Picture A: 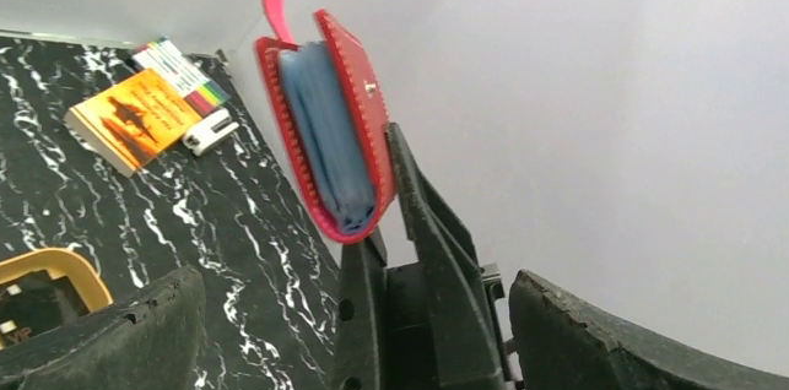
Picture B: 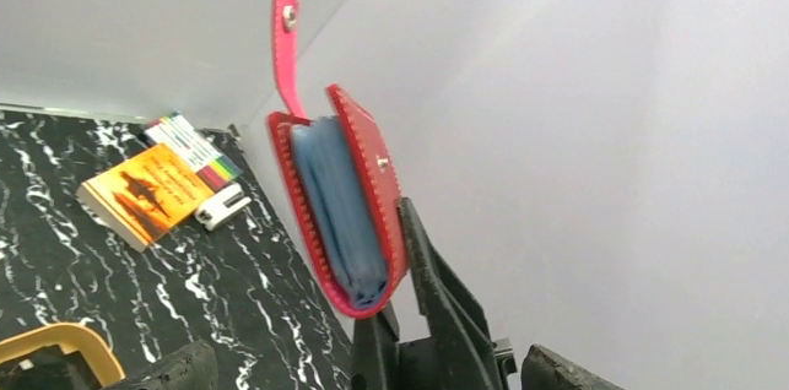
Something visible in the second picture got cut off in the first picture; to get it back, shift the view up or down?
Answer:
up
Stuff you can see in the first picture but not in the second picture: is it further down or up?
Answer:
down
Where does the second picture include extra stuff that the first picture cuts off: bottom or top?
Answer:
top
